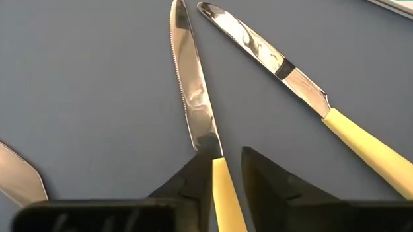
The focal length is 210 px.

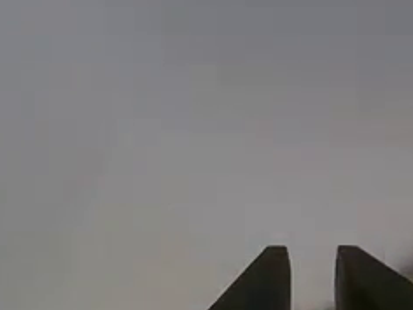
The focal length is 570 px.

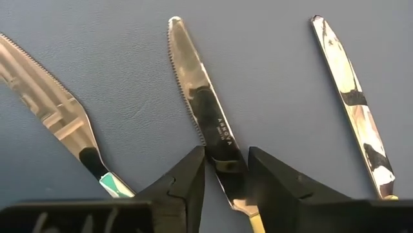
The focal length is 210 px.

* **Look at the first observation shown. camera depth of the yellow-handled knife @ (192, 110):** 0.122 m
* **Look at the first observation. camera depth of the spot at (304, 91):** 0.129 m
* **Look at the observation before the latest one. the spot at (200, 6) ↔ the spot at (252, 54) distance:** 0.018 m
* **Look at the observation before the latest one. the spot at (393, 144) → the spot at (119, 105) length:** 0.078 m
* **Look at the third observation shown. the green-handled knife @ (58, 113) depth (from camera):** 0.093 m
